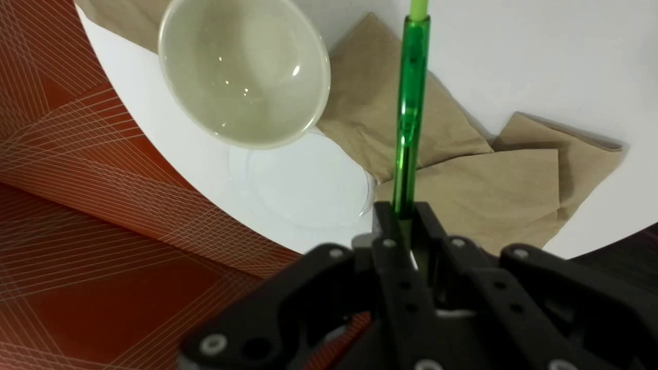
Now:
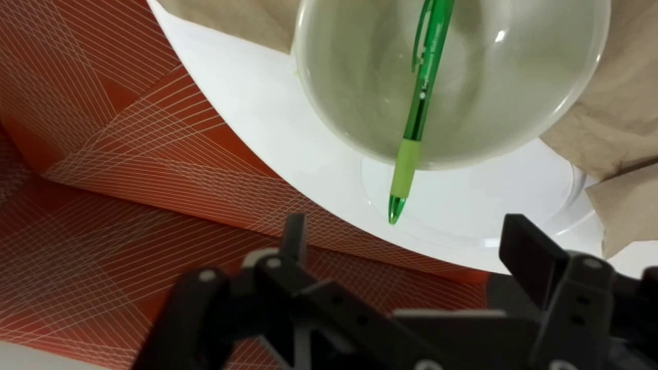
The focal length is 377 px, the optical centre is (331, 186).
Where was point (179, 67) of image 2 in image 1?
hidden
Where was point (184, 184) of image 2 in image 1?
[104, 188]
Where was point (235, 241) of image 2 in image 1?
[143, 250]
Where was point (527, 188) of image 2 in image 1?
[341, 186]
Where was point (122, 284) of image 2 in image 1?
[16, 277]
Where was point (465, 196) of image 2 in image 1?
[302, 190]
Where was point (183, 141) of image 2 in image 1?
[109, 145]
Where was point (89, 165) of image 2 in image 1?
[11, 157]
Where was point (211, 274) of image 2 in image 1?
on the gripper
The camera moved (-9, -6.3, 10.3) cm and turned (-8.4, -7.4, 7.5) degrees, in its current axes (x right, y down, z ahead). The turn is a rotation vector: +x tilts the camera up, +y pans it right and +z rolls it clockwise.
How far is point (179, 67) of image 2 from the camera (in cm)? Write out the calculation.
In image 1: hidden, so can't triangulate
Depth by eye ~ 60.5 cm
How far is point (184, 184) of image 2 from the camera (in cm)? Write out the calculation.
In image 1: (104, 188)
Lens distortion: small
With the camera's turn undone = (104, 188) rotated by (8.4, 7.4, -7.5) degrees = (164, 159)
Shift in y = 159 - 184 = -25 px
Pixels from centre = 159 - 186 = -27 px
Depth = (focal length * move down - pixels from centre * move ahead) / shift = (377 * (-6.3) - (-27) * 10.3) / (-25) = (-2375.1 - (-278.1)) / (-25) = -2097 / (-25) = 83.9 cm
